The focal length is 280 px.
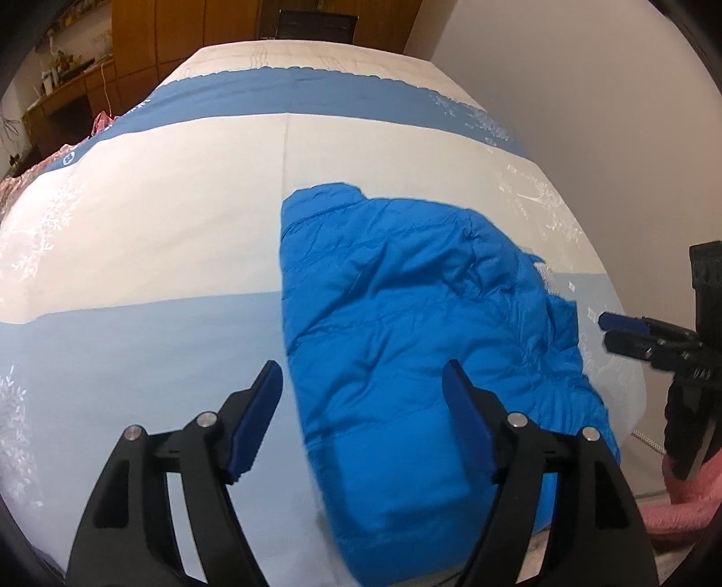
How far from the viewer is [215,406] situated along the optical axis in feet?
0.60

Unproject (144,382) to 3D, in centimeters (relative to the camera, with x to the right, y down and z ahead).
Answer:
(-18.8, 7.3, 17.4)

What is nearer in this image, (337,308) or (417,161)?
(337,308)

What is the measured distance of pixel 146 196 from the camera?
0.26m

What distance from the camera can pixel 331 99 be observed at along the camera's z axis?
1.525 feet

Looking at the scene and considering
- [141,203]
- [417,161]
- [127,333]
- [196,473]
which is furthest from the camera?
[417,161]

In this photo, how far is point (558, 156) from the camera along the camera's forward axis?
57.0 centimetres

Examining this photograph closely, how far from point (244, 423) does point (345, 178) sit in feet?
1.10

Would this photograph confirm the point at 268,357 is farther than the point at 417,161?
No

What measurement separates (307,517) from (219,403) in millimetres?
113

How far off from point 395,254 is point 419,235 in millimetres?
24

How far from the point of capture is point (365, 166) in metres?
0.37

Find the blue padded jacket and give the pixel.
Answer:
(419, 343)

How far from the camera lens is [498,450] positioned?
6.2cm

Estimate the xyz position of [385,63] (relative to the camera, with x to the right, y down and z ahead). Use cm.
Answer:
(8.3, -87.7, 75.8)

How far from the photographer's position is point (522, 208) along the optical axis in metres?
0.43

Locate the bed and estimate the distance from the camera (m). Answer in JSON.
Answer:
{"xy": [180, 189], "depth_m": 0.274}

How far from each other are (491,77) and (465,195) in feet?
2.66

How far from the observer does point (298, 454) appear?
0.605ft
